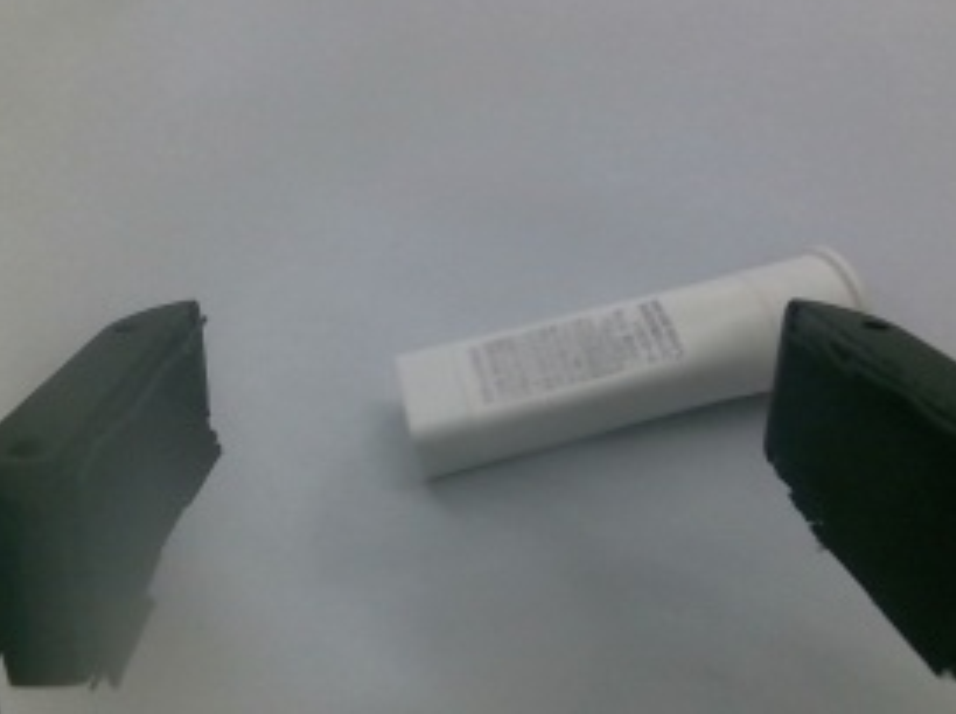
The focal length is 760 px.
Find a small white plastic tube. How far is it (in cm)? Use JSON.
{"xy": [513, 390], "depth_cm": 14.0}
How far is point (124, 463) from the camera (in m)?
0.073
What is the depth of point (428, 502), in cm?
15.0
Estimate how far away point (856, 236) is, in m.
0.180
